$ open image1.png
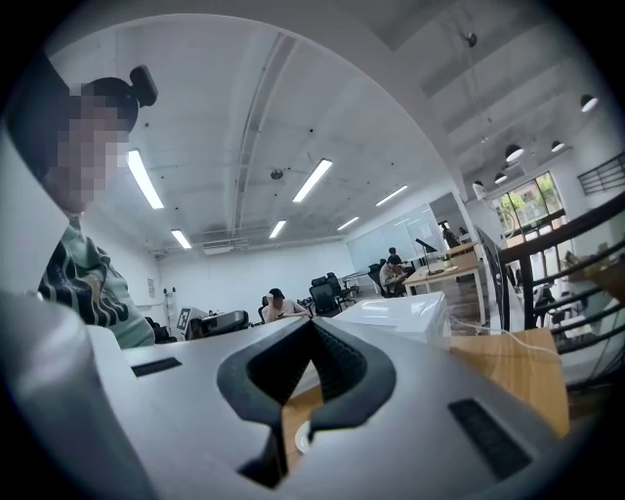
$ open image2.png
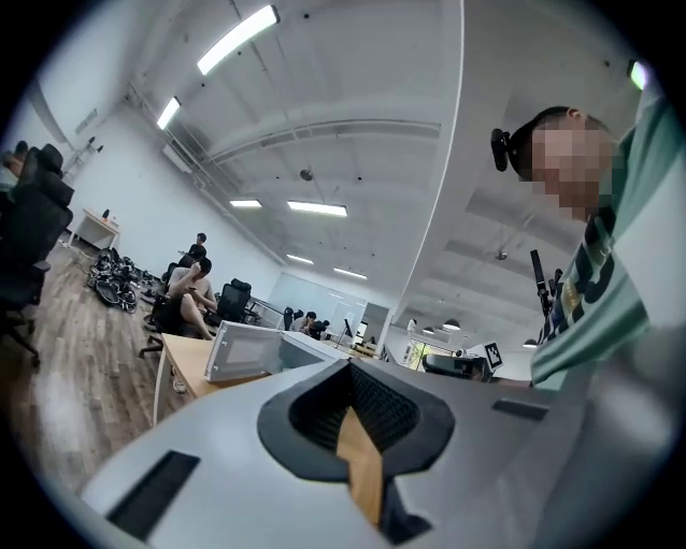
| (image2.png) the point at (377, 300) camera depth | 5.92 m. |
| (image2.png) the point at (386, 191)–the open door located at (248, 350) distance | 3.15 m. |
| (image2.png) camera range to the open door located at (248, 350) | 0.63 m. |
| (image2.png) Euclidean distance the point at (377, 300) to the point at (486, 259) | 3.77 m. |
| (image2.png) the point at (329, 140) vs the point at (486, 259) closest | The point at (329, 140). |
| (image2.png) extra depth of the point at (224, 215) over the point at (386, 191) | 1.35 m. |
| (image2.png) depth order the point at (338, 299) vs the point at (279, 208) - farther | The point at (338, 299). |
